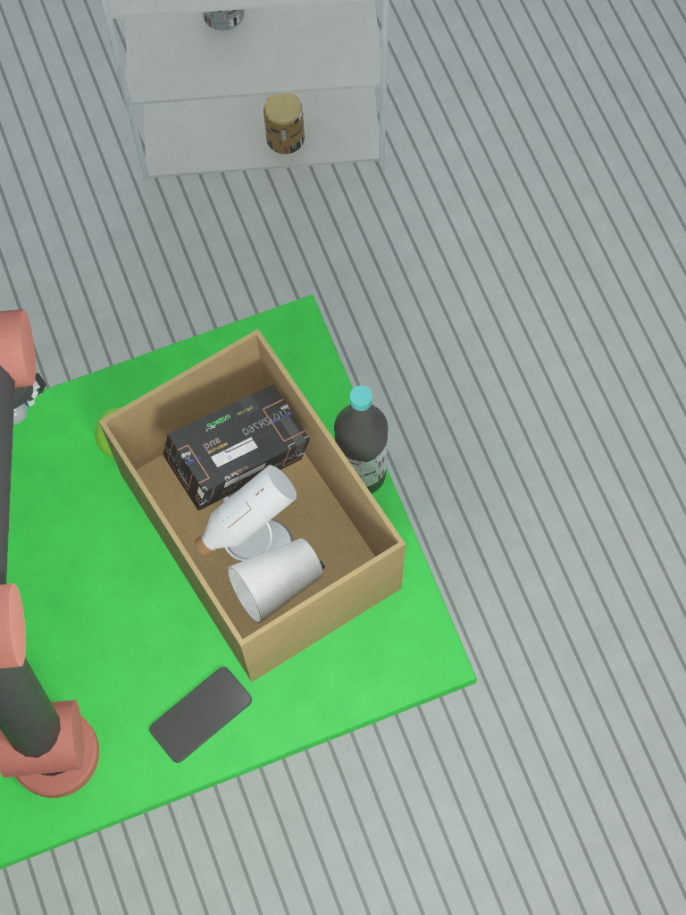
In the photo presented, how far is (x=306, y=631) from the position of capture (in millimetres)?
2233

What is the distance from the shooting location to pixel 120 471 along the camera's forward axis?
2.39 m

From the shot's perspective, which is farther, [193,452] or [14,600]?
[193,452]

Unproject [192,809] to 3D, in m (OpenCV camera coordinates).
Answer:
(-0.287, 0.671, 3.033)

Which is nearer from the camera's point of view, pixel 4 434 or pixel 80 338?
pixel 4 434

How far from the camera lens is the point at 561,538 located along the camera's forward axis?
3.21 meters

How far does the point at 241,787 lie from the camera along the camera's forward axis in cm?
304.7

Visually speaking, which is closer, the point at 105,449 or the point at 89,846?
the point at 105,449

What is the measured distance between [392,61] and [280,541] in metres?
1.65

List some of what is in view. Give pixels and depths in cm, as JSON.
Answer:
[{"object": "cup", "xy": [274, 578], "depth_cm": 217.8}, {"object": "bottle", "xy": [363, 437], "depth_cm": 220.3}]

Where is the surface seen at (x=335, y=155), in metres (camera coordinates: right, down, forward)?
(-0.017, -0.668, 3.521)

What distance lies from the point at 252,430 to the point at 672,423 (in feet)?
4.38

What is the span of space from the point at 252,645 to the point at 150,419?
379mm

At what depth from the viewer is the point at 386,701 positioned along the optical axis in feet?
7.51

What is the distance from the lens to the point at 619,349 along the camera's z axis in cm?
335.9

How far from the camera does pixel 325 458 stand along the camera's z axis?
2.29m

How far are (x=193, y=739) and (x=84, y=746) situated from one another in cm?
15.3

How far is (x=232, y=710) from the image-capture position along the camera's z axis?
2.28 metres
